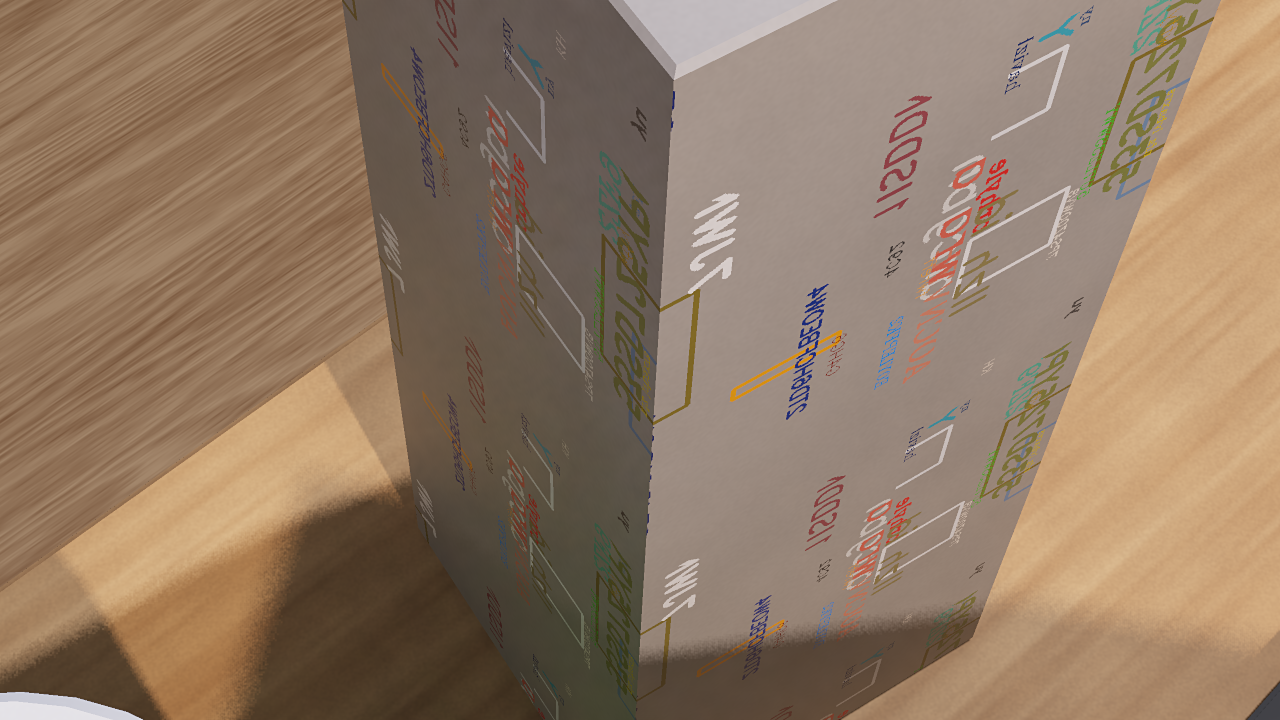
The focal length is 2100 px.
<question>Can you tell how far the spot at pixel (862, 554) is from the camera, in centimetres? Answer in JSON.</question>
<answer>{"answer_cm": 32.0}</answer>
<question>Can you tell how far the spot at pixel (731, 271) is from the camera, in centimetres? Answer in JSON.</question>
<answer>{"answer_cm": 22.3}</answer>
<question>Can you tell how far the spot at pixel (961, 309) is from the camera, in centimetres? Answer in JSON.</question>
<answer>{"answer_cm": 26.8}</answer>
